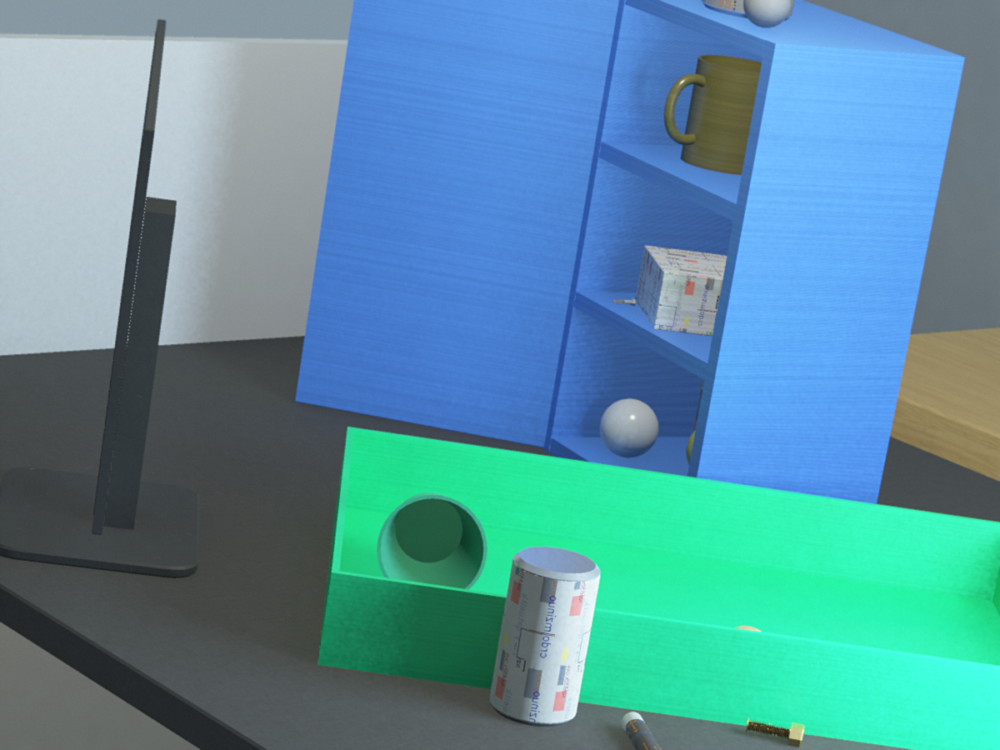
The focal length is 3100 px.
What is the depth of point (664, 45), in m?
2.947
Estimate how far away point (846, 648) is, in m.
2.367
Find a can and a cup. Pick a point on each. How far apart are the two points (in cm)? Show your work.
Can: at (544, 636), depth ≈ 228.8 cm
Cup: at (432, 542), depth ≈ 258.4 cm
Gap in the image plane ≈ 10.3 cm
Depth gap = 258.4 - 228.8 = 29.6 cm
Straight-line distance = √(gap in the image plane² + depth gap²) = √(10.3² + 29.6²) = 31.3 cm
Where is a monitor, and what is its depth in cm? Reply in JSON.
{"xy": [133, 512], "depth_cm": 256.6}
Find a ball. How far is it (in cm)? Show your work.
Location: (628, 427)
Opposite edges: (629, 399), (629, 457)
Apparent size = 457 - 399 = 58 px
Physical size ≈ 5.5 cm
Depth = focal length · physical size / apparent size = 3100 · 5.5 / 58 = 294.0 cm
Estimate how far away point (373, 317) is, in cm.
301.9
